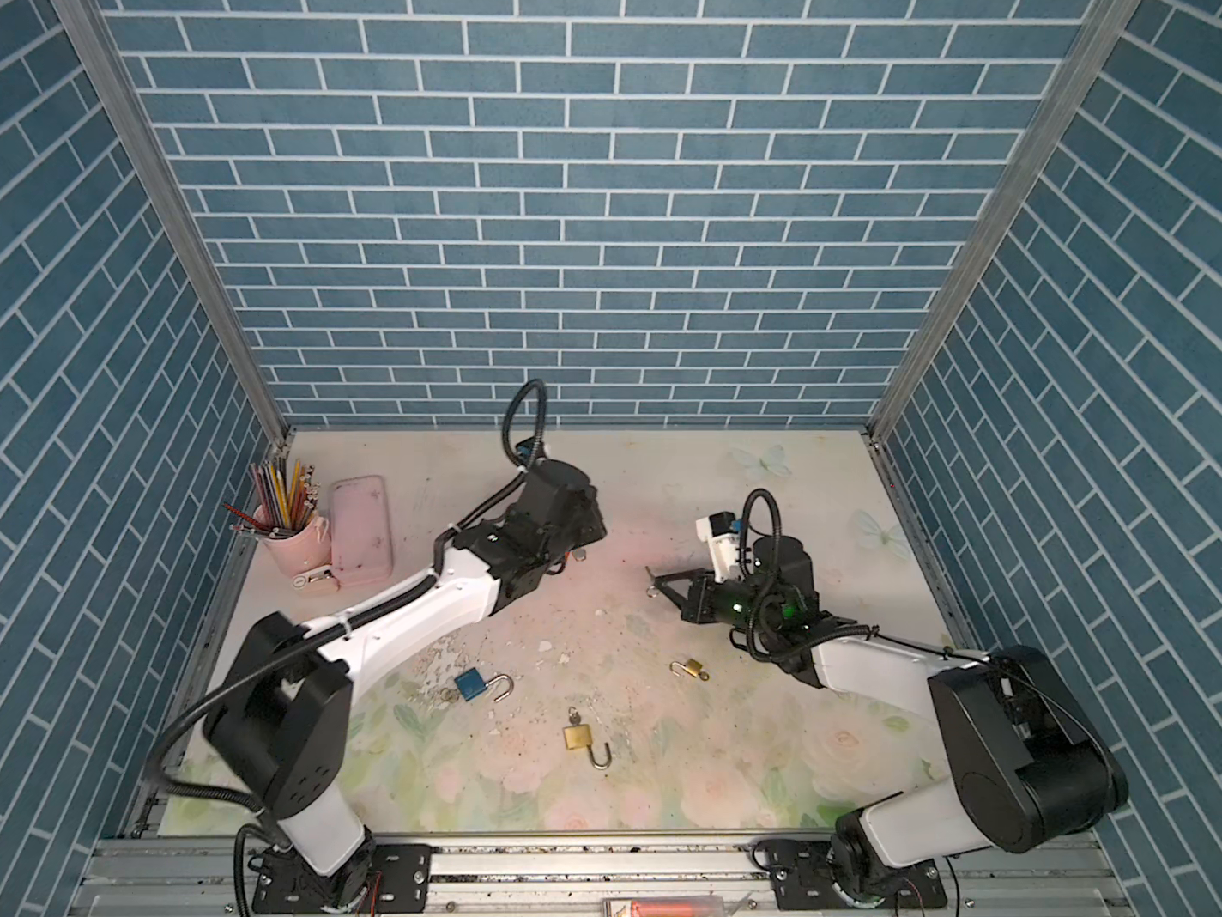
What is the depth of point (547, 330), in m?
1.101
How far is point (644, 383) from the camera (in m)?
1.190
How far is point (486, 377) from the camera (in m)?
1.173
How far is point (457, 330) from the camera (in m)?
1.098
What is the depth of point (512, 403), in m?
0.726
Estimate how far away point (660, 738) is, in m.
0.861
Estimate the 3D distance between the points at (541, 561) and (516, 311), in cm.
56.2
